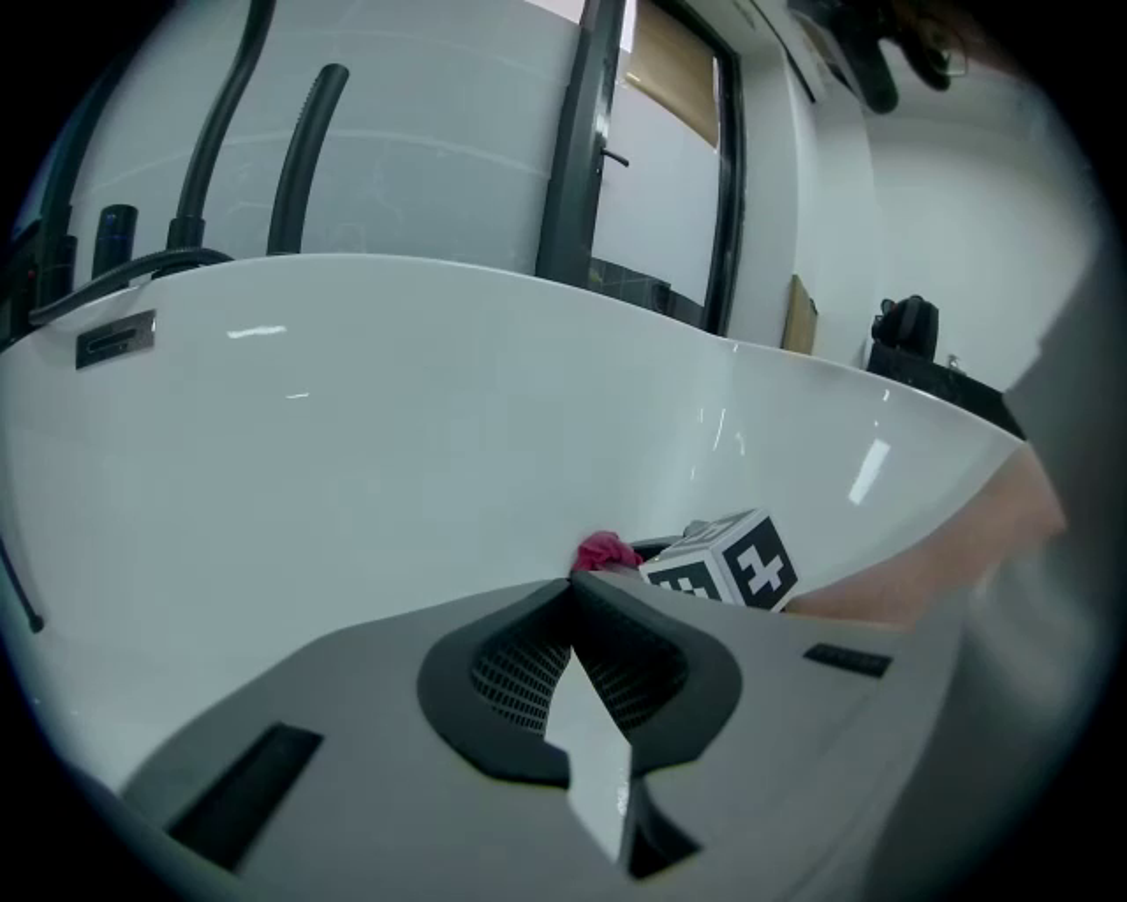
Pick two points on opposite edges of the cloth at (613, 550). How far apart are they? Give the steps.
True size ≈ 6.4 cm
Edges: (576, 551), (634, 550)
Size in the image = √((634 - 576)² + (551 - 550)²) = 58 px
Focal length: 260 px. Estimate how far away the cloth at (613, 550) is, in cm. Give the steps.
Depth = focal length × true size / size in the image = 260 × 6.4 / 58 = 28.7 cm
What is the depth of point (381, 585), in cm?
18.0
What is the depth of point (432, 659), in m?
0.050
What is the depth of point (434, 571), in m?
0.205
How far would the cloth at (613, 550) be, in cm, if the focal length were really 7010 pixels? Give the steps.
Depth = focal length × true size / size in the image = 7010 × 6.4 / 58 = 773.5 cm
